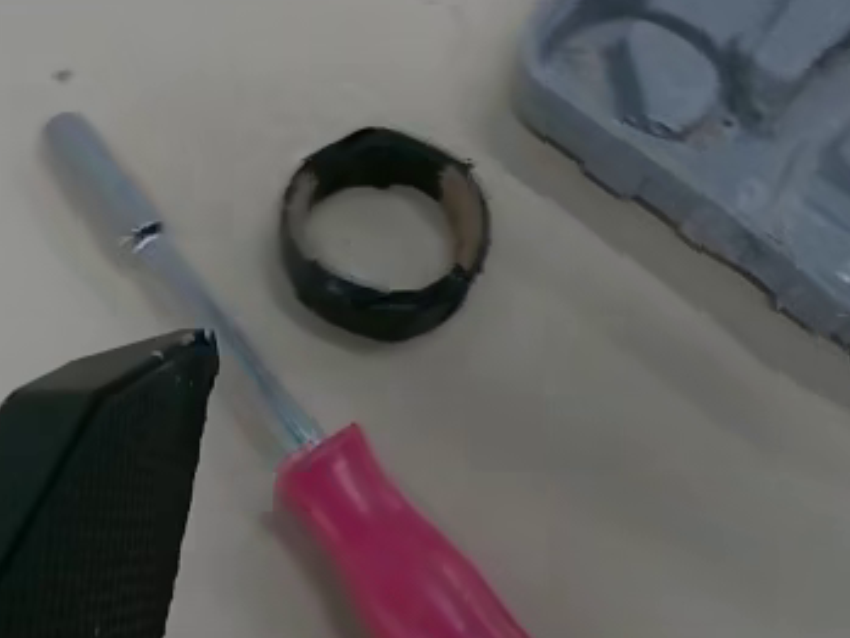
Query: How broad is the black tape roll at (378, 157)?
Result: 40 millimetres
